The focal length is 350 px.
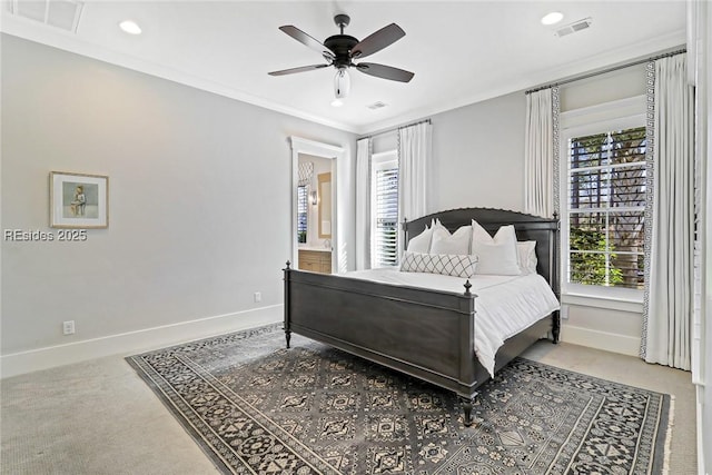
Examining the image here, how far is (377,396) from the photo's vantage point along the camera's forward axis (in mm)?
2518

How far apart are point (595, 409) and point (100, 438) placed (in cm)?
312

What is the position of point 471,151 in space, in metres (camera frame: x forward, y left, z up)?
(4.50, -1.49, 1.11)

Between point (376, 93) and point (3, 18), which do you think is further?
point (376, 93)

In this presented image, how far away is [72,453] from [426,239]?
361 centimetres

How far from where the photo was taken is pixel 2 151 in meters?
2.90

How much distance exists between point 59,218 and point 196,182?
1.31 meters

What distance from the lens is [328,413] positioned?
7.55 feet

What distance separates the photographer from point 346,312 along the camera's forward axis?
3018 millimetres

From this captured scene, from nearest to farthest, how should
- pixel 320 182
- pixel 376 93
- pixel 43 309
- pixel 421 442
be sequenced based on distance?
pixel 421 442
pixel 43 309
pixel 376 93
pixel 320 182

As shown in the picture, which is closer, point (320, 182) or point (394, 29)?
point (394, 29)

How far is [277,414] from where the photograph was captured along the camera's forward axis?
7.52 feet

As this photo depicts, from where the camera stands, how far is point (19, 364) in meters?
2.96

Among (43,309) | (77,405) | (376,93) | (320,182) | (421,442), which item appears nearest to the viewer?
(421,442)

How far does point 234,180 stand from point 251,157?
414 mm

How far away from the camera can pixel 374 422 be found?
86.2 inches

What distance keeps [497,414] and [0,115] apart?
448 centimetres

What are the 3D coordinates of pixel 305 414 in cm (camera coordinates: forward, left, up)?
(229, 33, -116)

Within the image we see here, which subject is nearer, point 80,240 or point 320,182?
point 80,240

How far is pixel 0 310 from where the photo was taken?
289cm

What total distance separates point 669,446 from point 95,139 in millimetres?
4962

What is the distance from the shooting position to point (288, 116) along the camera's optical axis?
4957mm

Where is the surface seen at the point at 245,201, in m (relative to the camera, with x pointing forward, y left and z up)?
(4.51, 1.43, 0.46)
